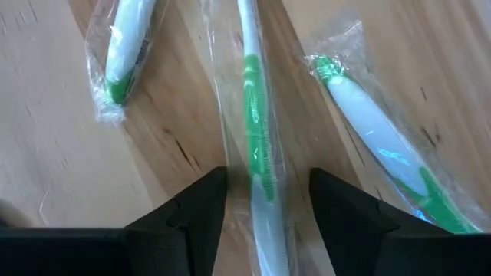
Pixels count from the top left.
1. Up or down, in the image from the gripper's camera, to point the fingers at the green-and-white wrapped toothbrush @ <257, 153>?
up
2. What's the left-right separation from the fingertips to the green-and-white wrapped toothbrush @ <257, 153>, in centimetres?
0.6 left
